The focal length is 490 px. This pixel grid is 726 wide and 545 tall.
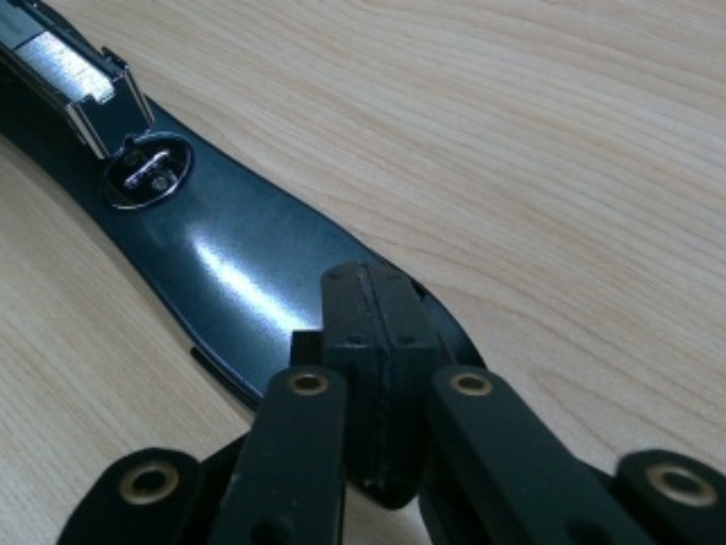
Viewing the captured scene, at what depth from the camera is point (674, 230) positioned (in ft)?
0.480

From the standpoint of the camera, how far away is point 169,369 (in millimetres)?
126

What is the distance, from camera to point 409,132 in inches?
6.44

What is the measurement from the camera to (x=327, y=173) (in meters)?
0.156

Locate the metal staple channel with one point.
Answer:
[53,62]

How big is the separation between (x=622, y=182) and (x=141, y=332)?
146mm

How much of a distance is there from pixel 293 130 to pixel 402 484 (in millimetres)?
121

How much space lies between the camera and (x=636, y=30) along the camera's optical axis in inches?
7.29

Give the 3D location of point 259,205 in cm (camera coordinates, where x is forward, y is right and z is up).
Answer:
(13.3, -2.8, 1.8)

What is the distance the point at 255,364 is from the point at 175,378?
0.030m

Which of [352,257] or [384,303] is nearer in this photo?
[384,303]

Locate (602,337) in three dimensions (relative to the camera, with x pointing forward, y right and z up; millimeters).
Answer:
(131, 61, -17)

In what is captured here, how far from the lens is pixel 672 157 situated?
158 mm

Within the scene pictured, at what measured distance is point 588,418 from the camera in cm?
12.2

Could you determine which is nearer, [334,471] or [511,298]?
[334,471]

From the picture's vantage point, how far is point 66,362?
0.127 metres

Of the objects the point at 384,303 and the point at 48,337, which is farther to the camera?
the point at 48,337

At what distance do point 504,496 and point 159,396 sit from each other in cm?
9.9
